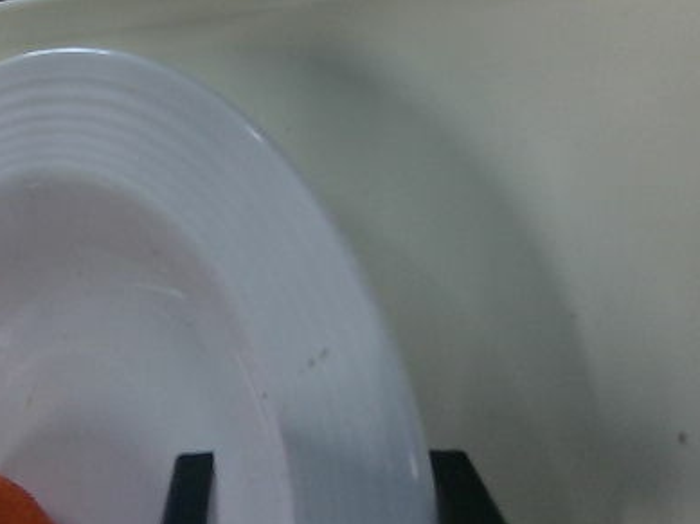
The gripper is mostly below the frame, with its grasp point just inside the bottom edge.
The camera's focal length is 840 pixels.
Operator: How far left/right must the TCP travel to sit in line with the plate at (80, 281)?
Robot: 2.3 inches left
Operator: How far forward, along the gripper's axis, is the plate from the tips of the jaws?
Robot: 2.6 inches
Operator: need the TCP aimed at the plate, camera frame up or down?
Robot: up
